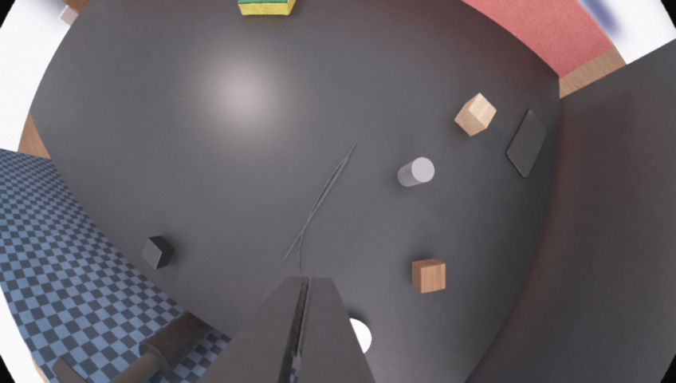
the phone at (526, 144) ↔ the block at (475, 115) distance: 16.7 centimetres
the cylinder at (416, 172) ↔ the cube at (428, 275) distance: 14.6 centimetres
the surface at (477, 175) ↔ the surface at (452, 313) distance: 24.5 centimetres
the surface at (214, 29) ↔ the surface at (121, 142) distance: 30.8 centimetres
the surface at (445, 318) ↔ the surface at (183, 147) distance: 54.1 centimetres
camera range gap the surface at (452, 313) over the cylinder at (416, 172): 5.2 centimetres
